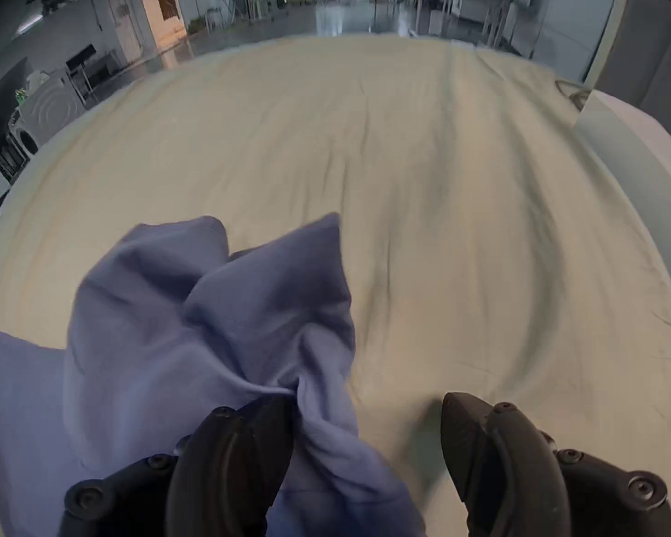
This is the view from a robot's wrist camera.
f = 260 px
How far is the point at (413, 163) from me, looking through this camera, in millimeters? I'd say 156 mm.
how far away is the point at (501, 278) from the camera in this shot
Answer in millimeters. Maybe 112 mm.
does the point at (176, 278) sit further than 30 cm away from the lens No.
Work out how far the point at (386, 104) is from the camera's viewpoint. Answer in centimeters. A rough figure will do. Its depth is about 20 cm.
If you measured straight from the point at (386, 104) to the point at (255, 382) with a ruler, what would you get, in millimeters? Best guess: 229 mm.
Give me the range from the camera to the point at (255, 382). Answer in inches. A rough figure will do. That's 4 in.
